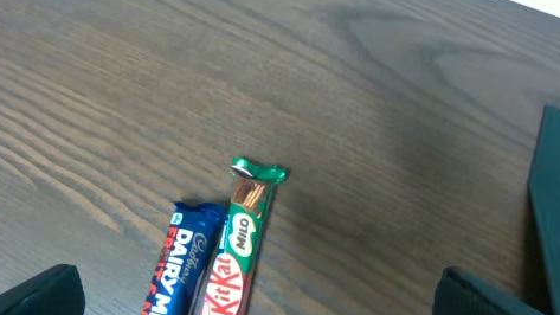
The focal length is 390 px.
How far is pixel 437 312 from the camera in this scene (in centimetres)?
9.8

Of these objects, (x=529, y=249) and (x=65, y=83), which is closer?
(x=529, y=249)

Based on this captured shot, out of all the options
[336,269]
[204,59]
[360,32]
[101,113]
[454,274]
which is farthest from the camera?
[360,32]

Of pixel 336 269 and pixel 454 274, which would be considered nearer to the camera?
pixel 454 274

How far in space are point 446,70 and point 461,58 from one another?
2.0 centimetres

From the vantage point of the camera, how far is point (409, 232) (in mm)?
283

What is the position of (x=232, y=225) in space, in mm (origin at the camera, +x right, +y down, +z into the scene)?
(-32, 45, 253)

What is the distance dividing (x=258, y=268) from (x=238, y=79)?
0.505 ft

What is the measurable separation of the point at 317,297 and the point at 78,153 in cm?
20.7

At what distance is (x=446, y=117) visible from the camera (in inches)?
12.71

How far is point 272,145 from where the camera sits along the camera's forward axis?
11.88 inches

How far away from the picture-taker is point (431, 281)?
0.271 metres

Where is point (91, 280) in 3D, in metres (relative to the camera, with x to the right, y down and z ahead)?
(-0.128, 0.083, 0.253)

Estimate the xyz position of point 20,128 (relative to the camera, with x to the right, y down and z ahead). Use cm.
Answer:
(-20.6, -2.3, 29.1)

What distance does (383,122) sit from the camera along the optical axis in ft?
1.038

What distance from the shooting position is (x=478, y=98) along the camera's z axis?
0.332 meters

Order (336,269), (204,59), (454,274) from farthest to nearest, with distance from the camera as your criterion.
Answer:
(204,59)
(336,269)
(454,274)

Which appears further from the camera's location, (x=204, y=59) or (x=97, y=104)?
(x=204, y=59)

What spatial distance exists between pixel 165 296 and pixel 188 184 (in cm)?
8.3

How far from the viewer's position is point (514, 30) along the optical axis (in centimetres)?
36.5

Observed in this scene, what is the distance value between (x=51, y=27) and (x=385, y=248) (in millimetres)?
337

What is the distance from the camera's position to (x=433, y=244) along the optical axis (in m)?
0.281

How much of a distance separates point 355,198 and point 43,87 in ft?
0.882
